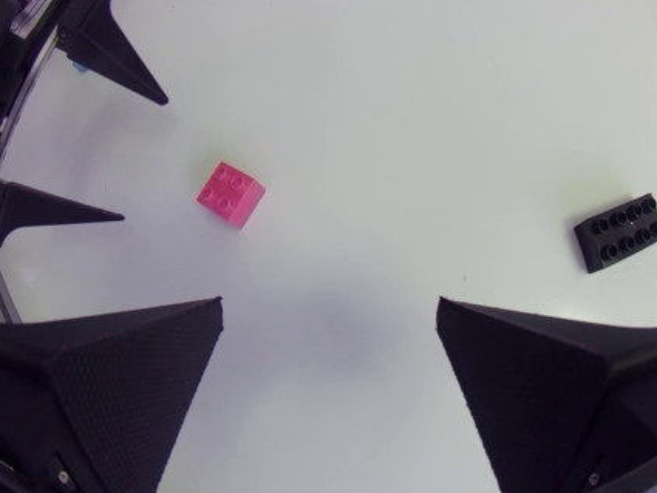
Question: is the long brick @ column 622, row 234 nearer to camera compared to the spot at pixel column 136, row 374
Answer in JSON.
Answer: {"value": false}

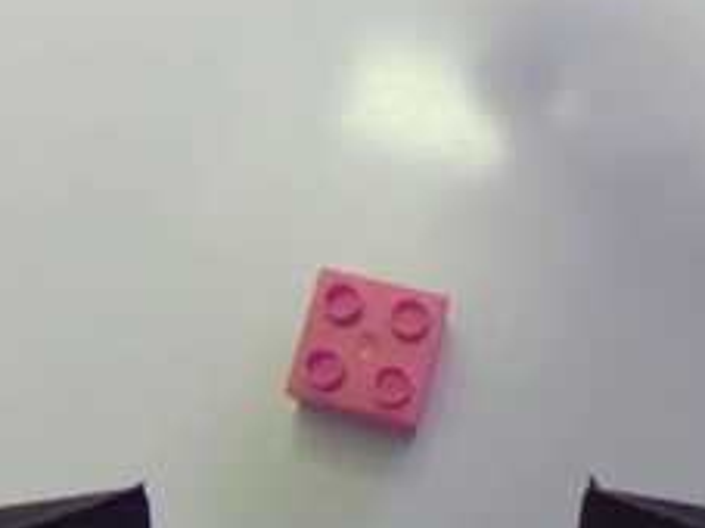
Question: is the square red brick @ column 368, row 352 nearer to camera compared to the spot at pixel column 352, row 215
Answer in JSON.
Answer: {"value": true}

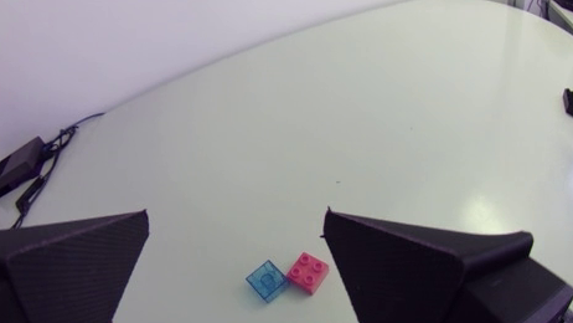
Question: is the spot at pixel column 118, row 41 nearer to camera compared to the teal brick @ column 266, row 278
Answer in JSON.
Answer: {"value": false}

